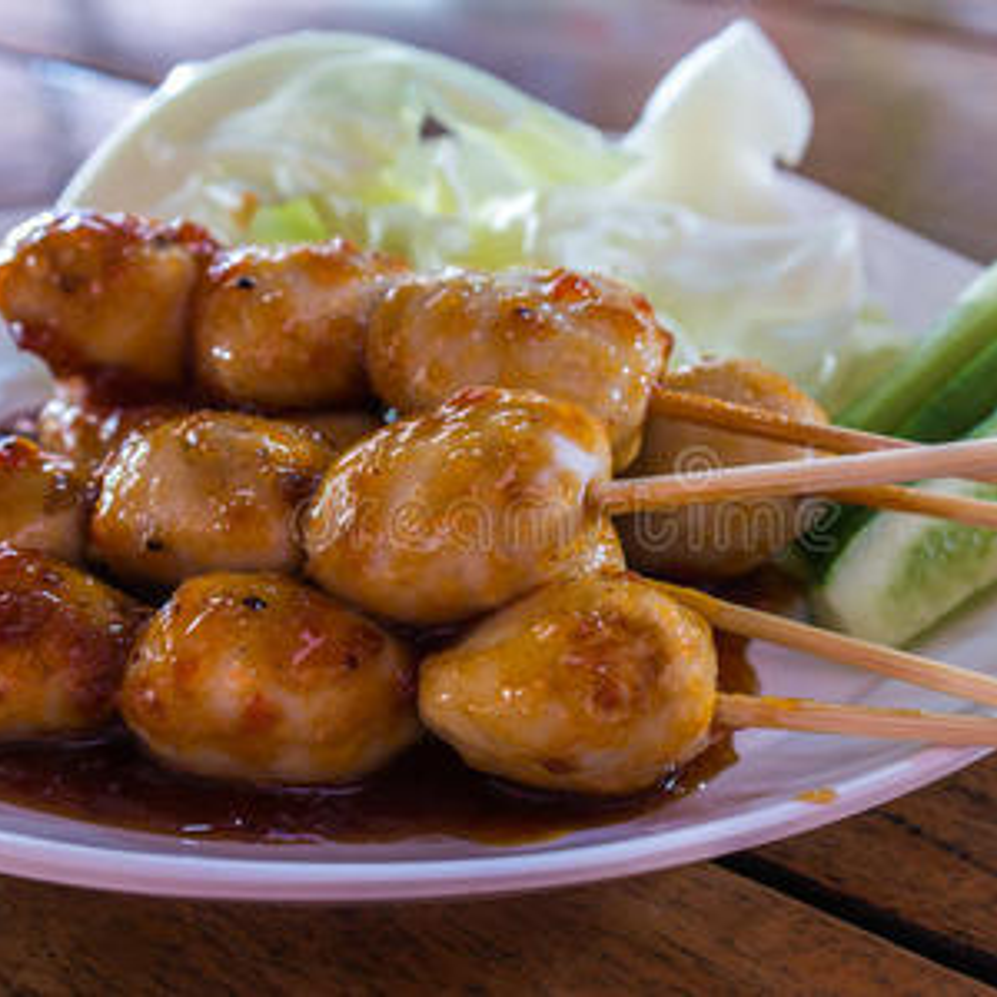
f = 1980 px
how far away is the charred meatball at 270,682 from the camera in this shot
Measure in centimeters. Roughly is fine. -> 20 centimeters, roughly.
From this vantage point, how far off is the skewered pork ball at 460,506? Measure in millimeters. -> Depth: 204 millimeters.
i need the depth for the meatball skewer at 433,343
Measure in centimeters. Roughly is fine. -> 23 centimeters.
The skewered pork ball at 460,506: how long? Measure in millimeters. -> I'd put the skewered pork ball at 460,506 at 33 millimeters.
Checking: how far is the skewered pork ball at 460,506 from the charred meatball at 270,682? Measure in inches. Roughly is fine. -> It comes to 1 inch.
